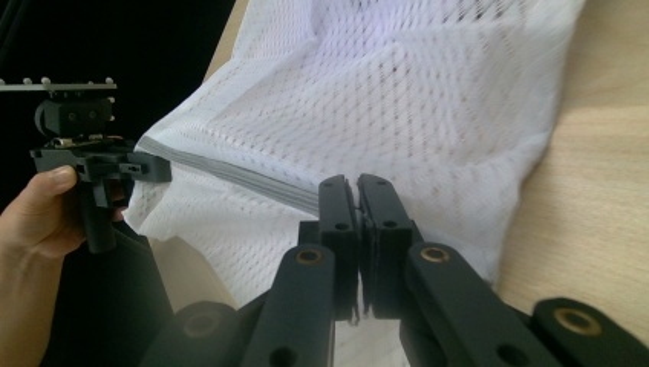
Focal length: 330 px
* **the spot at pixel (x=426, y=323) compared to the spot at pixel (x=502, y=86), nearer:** the spot at pixel (x=426, y=323)
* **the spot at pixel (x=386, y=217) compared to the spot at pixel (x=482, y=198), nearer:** the spot at pixel (x=386, y=217)
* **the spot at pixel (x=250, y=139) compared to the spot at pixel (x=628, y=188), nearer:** the spot at pixel (x=628, y=188)
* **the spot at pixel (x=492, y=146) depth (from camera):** 11.5 cm
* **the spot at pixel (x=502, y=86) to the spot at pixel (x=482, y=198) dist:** 5.4 cm
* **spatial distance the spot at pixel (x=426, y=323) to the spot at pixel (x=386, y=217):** 2.5 cm
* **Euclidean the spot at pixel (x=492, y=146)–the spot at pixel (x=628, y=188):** 3.9 cm
